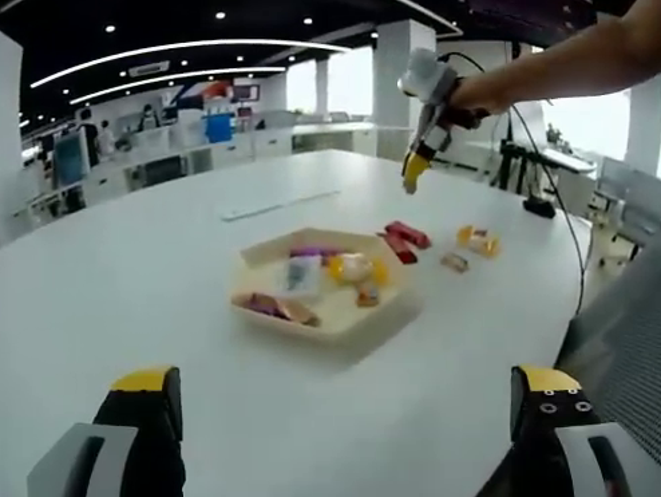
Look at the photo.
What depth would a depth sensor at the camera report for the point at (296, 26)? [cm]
Approximately 403.5 centimeters.
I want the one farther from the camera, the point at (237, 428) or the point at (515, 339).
It would be the point at (515, 339).
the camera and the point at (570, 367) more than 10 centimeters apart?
yep
